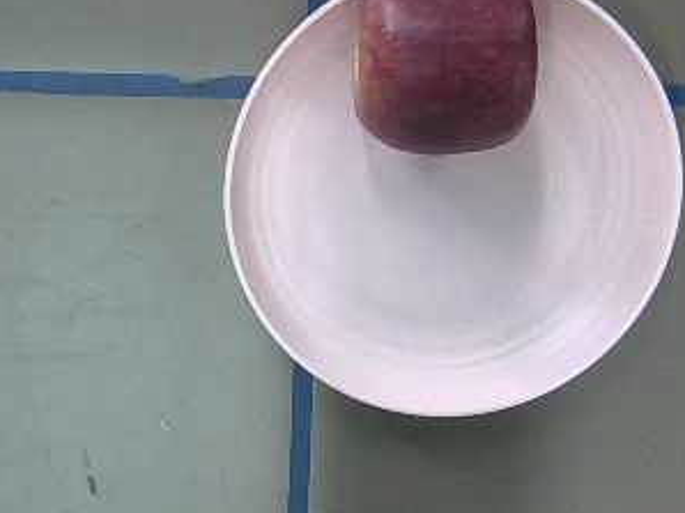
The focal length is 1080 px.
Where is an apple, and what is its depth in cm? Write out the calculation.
Position in the image: (447, 33)
Edge pixels: (355, 58), (536, 58)
Apparent size = 536 − 355 = 181 px
Actual size ≈ 6.8 cm
Distance = focal length × actual size / apparent size = 1080 × 6.8 / 181 = 40.6 cm
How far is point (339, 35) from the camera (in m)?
0.456
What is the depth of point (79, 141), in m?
0.489
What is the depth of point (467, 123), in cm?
40.8
